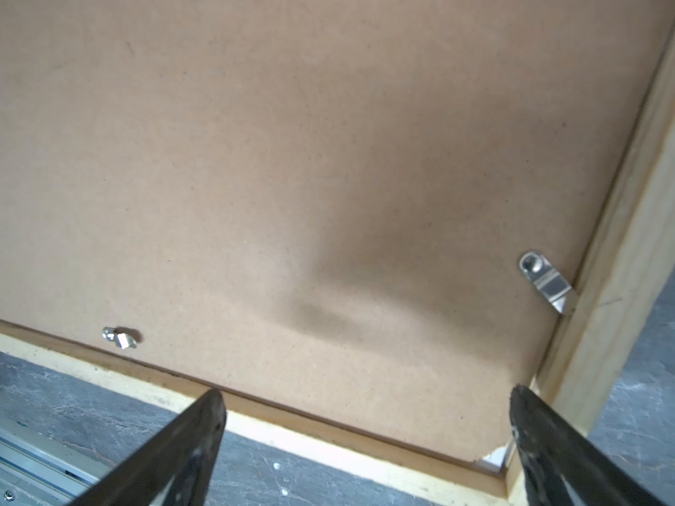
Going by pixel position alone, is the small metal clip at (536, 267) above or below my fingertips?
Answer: above
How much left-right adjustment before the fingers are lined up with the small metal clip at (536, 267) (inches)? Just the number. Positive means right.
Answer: 2.4
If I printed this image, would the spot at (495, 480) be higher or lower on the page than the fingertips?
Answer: lower
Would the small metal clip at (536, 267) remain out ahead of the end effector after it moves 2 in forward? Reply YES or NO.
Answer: NO
